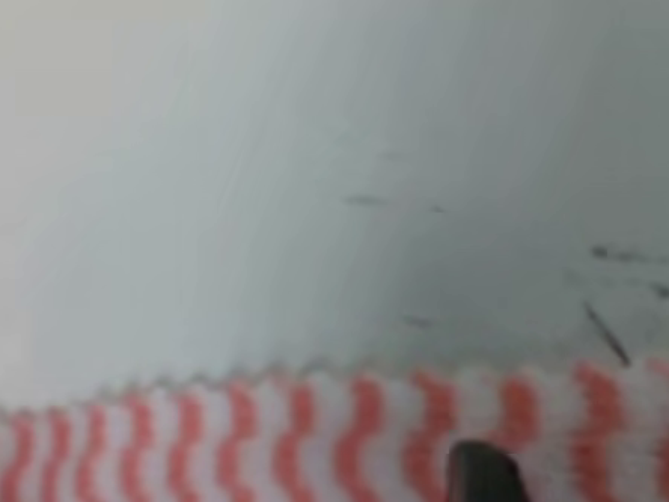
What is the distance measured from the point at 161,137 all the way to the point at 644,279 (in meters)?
0.122

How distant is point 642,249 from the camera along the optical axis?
17.0 cm

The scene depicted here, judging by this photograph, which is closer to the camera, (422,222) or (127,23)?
(422,222)

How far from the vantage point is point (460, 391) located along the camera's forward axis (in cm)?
17.9

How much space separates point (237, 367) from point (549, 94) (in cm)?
9.0

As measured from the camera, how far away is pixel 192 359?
0.714ft

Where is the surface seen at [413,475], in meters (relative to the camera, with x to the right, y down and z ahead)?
(0.016, 0.045, 0.181)

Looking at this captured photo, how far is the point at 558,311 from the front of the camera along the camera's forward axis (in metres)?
0.176

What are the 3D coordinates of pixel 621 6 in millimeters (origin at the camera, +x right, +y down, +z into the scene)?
(53, -45, 178)

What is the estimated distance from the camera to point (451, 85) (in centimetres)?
19.4

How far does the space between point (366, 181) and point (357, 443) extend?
0.185ft

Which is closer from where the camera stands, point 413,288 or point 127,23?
point 413,288

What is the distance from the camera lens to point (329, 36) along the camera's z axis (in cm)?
21.0

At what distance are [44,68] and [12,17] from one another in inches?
0.88

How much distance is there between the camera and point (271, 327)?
0.680 feet

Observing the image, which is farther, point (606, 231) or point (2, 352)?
point (2, 352)

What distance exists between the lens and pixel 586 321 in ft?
0.568

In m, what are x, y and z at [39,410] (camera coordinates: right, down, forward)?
(-0.079, 0.043, 0.240)

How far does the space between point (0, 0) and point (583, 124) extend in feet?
0.584

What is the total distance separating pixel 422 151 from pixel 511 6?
1.29 inches

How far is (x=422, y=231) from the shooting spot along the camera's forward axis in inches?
7.57
